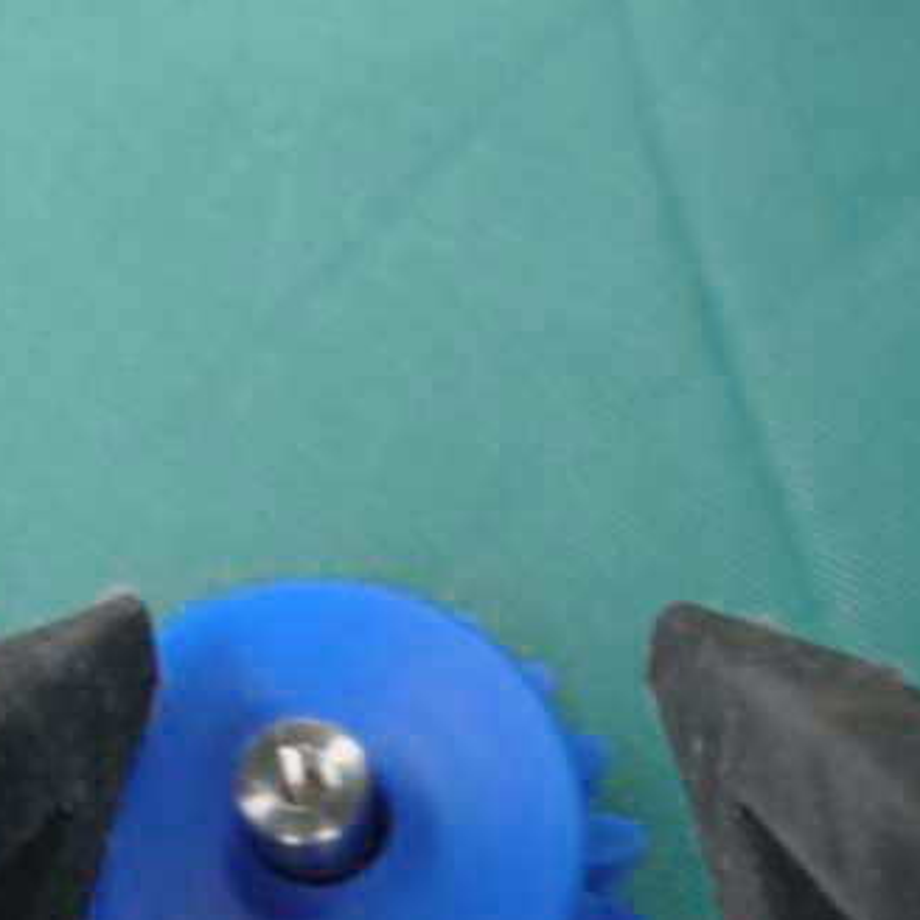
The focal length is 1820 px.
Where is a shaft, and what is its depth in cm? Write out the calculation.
Position in the image: (304, 781)
Edge pixels: (308, 719), (308, 882)
Size in pixels = 882 - 719 = 163 px
Actual size: about 1.5 cm
Depth = focal length * actual size / size in pixels = 1820 * 1.5 / 163 = 16.7 cm
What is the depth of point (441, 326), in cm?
25.2
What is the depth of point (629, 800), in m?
0.219
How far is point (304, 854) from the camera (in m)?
0.161
